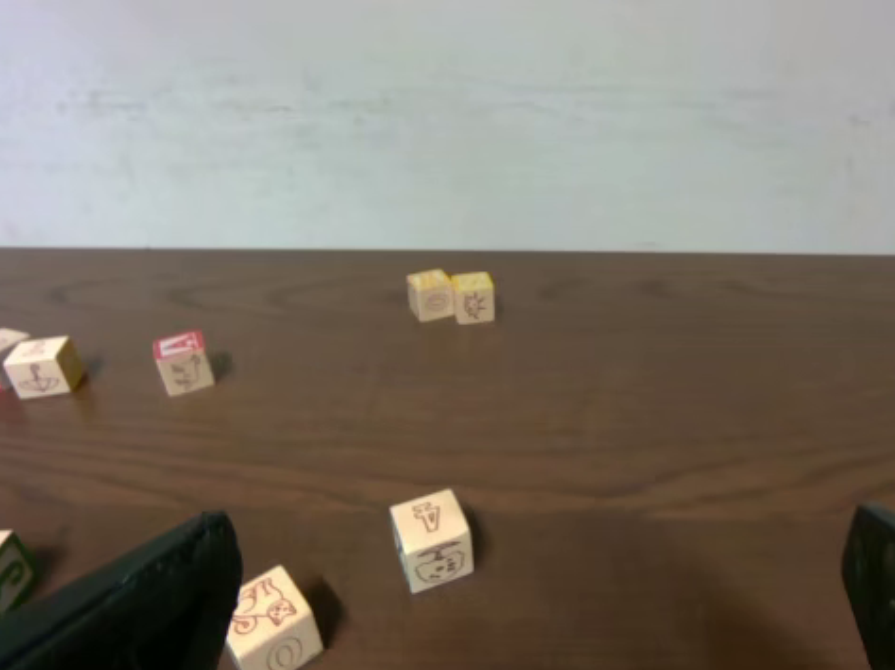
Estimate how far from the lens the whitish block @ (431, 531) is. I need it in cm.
27.4 cm or so.

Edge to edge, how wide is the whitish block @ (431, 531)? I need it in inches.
About 1.2 in, judging by the image.

